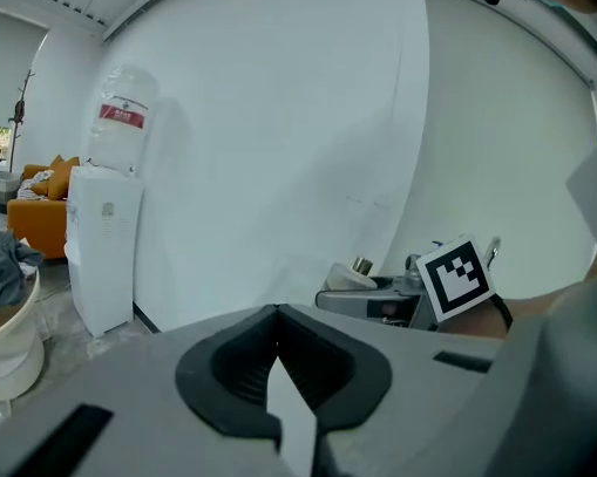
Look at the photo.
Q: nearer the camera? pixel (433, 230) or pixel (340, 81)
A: Pixel (340, 81) is nearer.
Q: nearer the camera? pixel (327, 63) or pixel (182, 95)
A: Pixel (327, 63) is nearer.
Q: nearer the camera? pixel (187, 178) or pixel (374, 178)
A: Pixel (374, 178) is nearer.
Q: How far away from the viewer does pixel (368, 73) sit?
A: The camera is 390 mm from pixel (368, 73).
